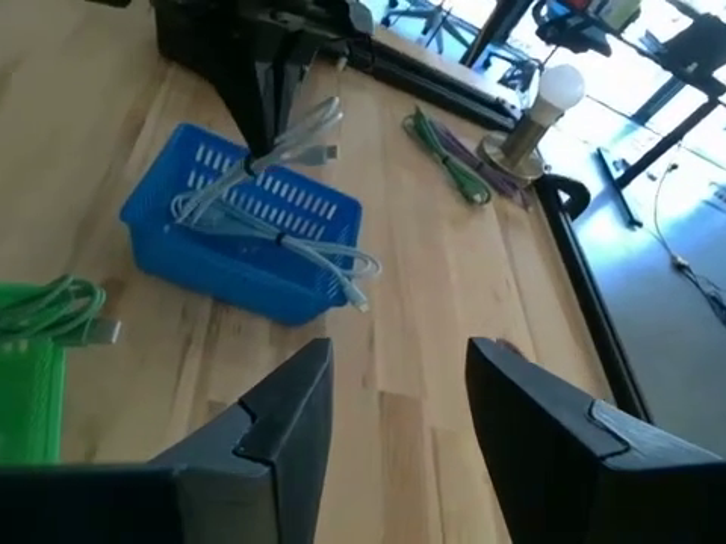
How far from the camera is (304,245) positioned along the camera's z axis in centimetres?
36.2

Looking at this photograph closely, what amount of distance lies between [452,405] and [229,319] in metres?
0.19

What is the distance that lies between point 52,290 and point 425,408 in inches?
10.64

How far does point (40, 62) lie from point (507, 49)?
3.53m

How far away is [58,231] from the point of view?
1.087ft

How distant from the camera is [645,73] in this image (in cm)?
388.2

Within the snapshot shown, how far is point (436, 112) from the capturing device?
2.336 ft

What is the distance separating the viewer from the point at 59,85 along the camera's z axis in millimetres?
411

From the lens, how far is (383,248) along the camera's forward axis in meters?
0.48

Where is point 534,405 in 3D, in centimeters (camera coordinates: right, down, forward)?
(2.6, 2.0, 7.3)

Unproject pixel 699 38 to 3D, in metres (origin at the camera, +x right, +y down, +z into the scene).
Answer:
(1.668, -1.160, 2.417)

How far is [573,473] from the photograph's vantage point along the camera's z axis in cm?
6.3

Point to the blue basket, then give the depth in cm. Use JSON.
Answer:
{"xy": [238, 227], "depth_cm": 37.6}

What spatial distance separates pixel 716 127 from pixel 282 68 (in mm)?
4974

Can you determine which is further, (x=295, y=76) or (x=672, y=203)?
(x=672, y=203)

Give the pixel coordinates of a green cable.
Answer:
[40, 315]

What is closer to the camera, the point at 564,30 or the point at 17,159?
the point at 17,159

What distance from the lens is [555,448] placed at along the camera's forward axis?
0.07 m

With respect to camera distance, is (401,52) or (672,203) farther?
(672,203)
